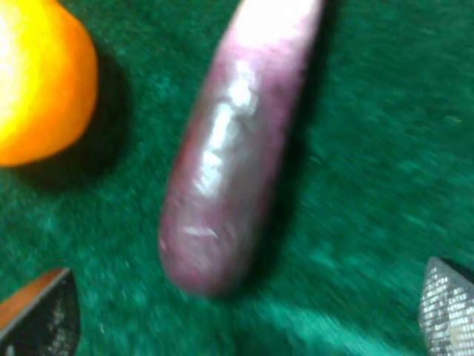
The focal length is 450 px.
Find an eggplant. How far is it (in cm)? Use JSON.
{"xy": [237, 148], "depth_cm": 16.2}
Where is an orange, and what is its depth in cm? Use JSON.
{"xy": [36, 81], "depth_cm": 16.2}
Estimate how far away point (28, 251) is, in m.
0.215
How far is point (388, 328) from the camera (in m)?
0.195
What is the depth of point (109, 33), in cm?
20.8
